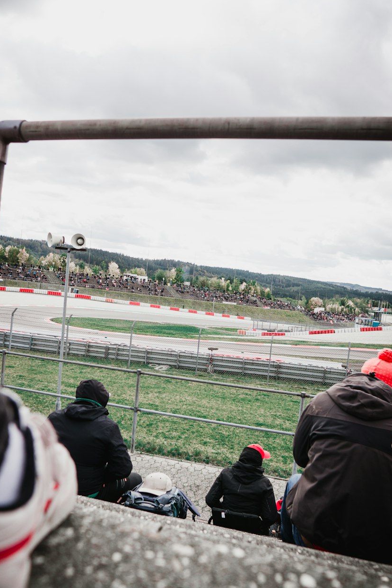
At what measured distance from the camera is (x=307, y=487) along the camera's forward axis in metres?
2.00

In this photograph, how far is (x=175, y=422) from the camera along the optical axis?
9.72 m

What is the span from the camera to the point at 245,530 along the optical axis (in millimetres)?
3495

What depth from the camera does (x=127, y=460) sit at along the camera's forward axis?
342 centimetres

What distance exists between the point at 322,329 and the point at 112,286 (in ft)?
145

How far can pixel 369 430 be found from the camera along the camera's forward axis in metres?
1.96

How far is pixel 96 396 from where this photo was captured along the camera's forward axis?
345 cm

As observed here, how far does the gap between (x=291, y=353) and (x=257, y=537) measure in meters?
24.3

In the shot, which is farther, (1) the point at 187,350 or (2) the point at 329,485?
(1) the point at 187,350

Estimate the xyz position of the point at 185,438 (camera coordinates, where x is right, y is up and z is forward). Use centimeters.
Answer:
(-24, -315, 849)

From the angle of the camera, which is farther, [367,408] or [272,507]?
[272,507]

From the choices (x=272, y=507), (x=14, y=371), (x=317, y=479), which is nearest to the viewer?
(x=317, y=479)

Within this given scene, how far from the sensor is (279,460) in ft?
25.7

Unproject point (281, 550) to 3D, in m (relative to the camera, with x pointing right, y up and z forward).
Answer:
(0.28, -0.85, 1.31)

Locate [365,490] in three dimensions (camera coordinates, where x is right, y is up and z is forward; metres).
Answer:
(0.79, -0.92, 1.85)

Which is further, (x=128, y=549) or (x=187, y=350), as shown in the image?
(x=187, y=350)

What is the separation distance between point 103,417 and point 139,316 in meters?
34.8

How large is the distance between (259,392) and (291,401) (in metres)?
1.18

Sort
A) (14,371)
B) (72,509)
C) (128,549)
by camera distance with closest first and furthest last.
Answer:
(128,549)
(72,509)
(14,371)

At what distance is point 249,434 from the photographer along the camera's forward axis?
31.0 ft

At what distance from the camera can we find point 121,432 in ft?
28.5

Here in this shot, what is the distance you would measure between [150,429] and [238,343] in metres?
18.6

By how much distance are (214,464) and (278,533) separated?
351 cm
